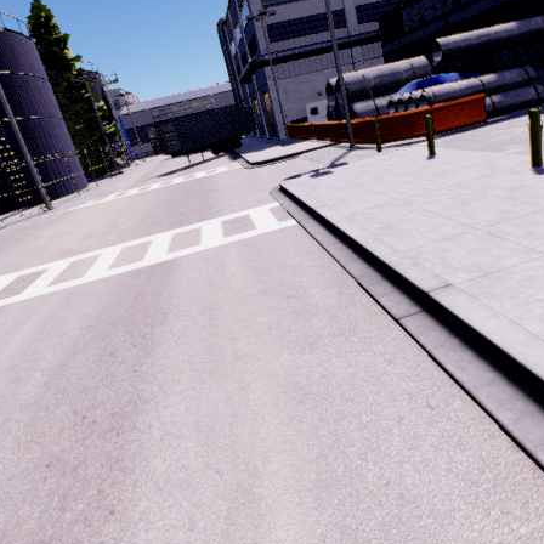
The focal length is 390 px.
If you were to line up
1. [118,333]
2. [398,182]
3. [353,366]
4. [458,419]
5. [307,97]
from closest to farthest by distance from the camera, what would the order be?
[458,419]
[353,366]
[118,333]
[398,182]
[307,97]

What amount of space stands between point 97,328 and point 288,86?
31.7 metres

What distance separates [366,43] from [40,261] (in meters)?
31.1

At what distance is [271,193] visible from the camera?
42.3ft

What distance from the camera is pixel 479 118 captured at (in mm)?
15644

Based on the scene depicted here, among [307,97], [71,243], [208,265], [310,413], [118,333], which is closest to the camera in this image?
[310,413]

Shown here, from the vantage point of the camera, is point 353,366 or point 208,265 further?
point 208,265

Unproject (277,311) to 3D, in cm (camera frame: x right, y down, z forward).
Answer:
(8, 52, 549)

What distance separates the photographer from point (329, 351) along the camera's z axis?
437cm

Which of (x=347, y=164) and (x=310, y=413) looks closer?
(x=310, y=413)

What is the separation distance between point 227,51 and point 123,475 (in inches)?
2258

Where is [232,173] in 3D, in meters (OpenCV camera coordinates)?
(-2.17, -5.52, 21.10)

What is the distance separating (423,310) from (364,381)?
1.27 metres

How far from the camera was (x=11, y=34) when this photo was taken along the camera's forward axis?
2685 centimetres

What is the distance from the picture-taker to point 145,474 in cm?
351

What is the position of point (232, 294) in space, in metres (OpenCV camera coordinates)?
(-0.63, 0.33, 6.38)

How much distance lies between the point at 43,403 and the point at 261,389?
107 inches

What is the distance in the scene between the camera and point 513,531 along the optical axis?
240 cm

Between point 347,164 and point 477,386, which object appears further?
point 347,164

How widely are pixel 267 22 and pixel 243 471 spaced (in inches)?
1396

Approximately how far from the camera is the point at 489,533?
7.94 feet

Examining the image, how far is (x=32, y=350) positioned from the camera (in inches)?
248

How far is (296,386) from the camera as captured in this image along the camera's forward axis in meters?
4.00
